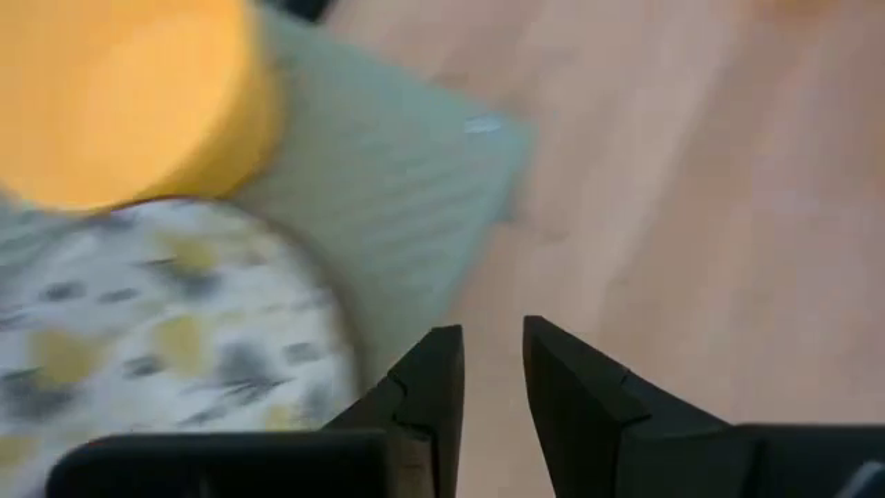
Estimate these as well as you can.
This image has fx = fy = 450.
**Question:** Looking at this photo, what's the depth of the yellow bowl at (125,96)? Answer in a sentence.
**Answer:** Measured from the camera, the yellow bowl at (125,96) is 17.4 centimeters away.

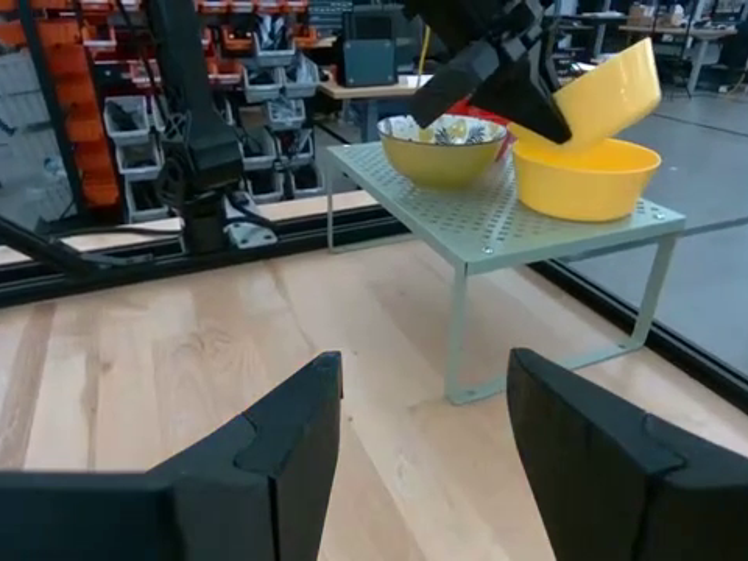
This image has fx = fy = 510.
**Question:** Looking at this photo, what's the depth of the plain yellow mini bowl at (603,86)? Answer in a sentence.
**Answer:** Measured from the camera, the plain yellow mini bowl at (603,86) is 34.9 centimeters away.

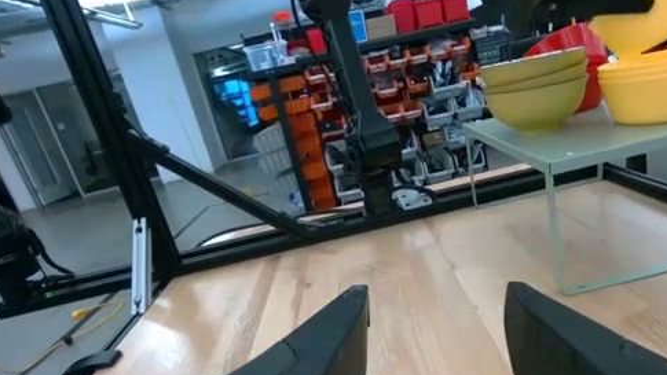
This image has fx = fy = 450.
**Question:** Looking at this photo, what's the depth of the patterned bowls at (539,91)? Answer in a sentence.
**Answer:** Measured from the camera, the patterned bowls at (539,91) is 46.2 centimeters away.

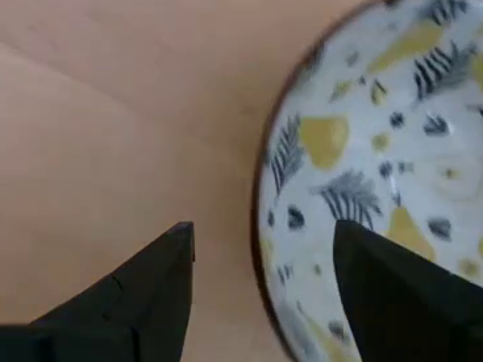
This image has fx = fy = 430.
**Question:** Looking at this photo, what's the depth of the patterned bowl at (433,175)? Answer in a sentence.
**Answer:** Measured from the camera, the patterned bowl at (433,175) is 18.2 centimeters away.

